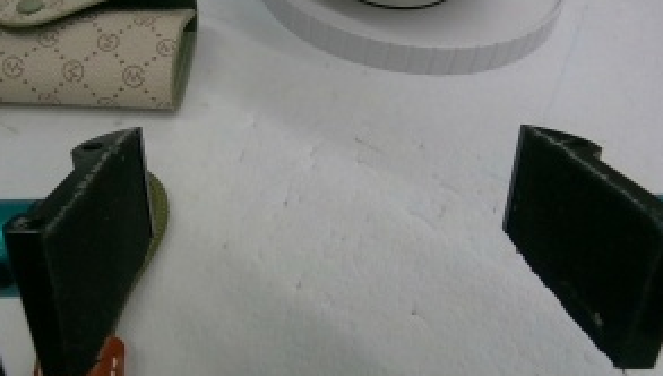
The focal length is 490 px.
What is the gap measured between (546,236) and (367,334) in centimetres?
7.1

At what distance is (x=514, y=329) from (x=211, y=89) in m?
0.152

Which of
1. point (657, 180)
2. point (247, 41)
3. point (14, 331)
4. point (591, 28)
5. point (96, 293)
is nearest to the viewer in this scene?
point (96, 293)

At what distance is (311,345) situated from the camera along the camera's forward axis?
15.1 cm

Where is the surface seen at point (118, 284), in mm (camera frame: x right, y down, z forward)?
(-41, 19, 93)

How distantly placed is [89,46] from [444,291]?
0.528ft

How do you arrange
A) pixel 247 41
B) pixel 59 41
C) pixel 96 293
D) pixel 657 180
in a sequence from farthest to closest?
pixel 247 41 → pixel 657 180 → pixel 59 41 → pixel 96 293

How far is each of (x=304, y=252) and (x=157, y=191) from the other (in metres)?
0.058

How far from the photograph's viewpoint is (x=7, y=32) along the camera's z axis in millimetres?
182

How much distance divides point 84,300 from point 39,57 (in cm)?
14.3

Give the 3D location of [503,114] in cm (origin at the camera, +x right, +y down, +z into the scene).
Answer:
(7.5, -3.2, 22.3)

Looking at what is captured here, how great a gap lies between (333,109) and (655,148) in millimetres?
137

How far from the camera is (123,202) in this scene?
95 millimetres

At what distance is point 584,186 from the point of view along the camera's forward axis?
0.093 metres

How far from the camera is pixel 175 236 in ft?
0.551

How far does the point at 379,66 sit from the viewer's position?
233mm

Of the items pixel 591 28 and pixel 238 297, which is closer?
pixel 238 297

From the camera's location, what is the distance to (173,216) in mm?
173

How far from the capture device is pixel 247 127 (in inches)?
7.99

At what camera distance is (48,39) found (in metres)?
0.183

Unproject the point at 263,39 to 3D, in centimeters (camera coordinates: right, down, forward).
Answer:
(-3.4, -7.3, 24.0)

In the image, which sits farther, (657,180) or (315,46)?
(315,46)

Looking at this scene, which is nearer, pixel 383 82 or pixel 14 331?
pixel 14 331
